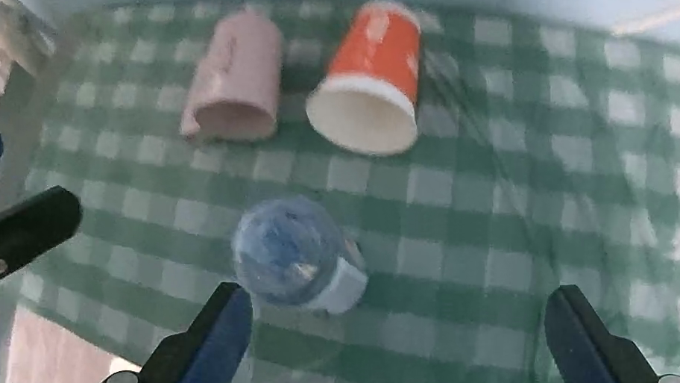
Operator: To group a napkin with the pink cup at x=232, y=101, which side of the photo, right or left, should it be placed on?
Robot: left
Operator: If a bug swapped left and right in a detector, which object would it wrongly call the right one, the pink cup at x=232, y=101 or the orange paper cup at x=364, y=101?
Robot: the pink cup
